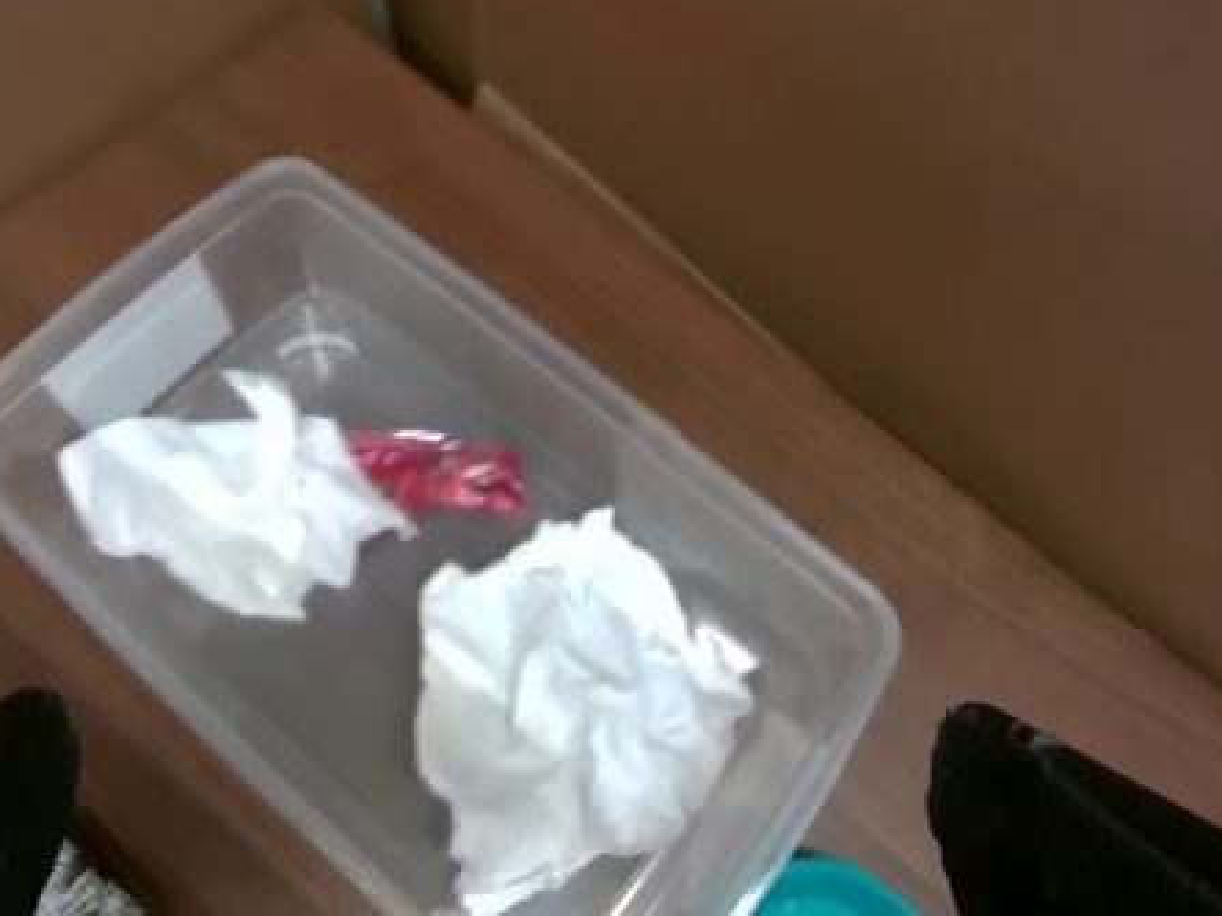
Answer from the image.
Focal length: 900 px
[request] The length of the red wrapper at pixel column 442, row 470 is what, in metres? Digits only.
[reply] 0.071
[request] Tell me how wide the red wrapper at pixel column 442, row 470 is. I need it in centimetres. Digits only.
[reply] 3.7
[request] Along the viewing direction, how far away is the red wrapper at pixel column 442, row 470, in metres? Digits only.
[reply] 0.405
